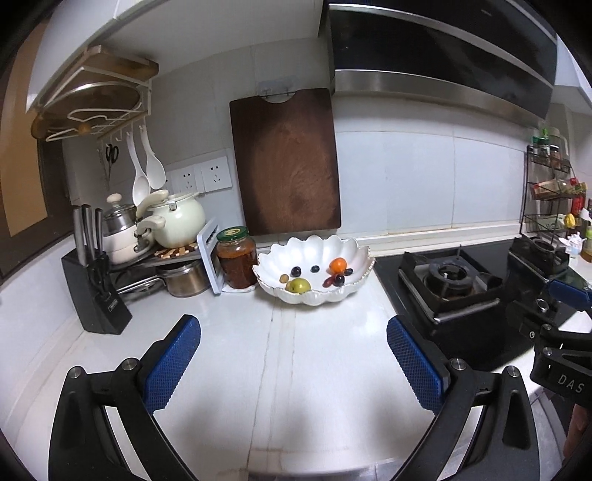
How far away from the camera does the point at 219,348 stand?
1.284 ft

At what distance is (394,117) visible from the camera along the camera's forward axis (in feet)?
1.676

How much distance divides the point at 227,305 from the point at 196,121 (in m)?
0.515

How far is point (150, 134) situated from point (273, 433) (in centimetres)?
80.4

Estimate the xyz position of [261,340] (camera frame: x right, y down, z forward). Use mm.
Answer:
(-60, 169, 403)

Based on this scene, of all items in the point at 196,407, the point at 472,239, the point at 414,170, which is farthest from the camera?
the point at 472,239

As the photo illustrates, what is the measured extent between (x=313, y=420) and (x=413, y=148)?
687 mm

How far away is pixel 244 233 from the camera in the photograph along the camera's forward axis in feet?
1.774

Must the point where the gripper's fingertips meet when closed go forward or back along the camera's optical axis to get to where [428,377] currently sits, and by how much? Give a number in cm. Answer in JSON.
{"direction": "back", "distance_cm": 6.7}

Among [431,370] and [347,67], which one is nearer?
[431,370]

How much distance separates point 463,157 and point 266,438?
862mm

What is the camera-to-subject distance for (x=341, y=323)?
1.366ft

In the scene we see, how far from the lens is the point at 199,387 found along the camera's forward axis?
30.7cm

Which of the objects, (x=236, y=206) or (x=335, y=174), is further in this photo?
(x=236, y=206)

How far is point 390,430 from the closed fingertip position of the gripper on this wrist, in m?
0.246

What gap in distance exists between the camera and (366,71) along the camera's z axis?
1.228ft

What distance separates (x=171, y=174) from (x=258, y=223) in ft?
1.047

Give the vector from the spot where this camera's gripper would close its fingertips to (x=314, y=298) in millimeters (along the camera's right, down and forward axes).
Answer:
(40, 53, 290)

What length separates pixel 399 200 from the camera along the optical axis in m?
0.616

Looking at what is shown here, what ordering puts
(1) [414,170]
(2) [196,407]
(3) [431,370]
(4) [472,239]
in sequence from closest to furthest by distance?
(3) [431,370] < (2) [196,407] < (1) [414,170] < (4) [472,239]

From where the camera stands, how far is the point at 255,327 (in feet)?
1.442

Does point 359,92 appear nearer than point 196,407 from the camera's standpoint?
No

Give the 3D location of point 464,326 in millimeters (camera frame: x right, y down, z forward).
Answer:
(327, 143, 326)

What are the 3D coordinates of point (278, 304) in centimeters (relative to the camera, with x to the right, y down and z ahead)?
(-3.4, 11.9, 50.0)

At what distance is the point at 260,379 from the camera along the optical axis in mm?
319

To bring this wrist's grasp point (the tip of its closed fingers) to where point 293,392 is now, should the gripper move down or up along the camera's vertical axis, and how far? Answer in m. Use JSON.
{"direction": "down", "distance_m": 0.176}

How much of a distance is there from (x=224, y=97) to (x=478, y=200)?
0.883 metres
